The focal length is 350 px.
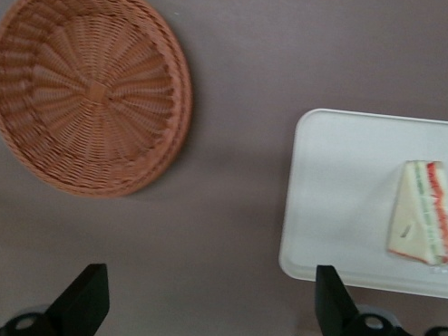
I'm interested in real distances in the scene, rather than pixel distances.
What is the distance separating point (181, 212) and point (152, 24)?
0.914 ft

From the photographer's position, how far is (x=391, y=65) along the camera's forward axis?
18.19 inches

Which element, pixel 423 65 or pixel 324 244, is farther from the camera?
pixel 324 244

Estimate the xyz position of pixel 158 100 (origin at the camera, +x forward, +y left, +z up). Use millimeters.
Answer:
(508, 94, 97)

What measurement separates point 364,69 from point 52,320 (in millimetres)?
468

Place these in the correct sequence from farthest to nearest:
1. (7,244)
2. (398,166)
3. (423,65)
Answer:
1. (7,244)
2. (398,166)
3. (423,65)

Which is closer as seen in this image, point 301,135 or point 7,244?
point 301,135

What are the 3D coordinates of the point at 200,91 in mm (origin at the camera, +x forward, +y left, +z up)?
(509, 33, 112)

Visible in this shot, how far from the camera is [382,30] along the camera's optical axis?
17.84 inches

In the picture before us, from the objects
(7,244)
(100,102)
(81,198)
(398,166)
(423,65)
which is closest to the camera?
(423,65)

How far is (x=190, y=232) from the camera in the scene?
1.862ft

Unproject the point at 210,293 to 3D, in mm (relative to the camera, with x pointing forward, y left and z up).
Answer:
(589, 21, -206)

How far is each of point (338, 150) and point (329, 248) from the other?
154 millimetres

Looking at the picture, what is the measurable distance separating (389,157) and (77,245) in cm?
51.6

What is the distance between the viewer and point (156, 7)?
0.490m

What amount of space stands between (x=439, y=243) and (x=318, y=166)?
0.181 meters

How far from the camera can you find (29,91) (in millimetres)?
533

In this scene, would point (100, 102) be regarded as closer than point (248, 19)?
No

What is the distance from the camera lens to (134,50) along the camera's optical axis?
49.5cm

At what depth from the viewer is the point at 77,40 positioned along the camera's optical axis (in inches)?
19.89

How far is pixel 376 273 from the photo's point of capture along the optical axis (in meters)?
0.536

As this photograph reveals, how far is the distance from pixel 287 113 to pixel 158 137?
0.191 meters

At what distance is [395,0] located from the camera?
442 mm
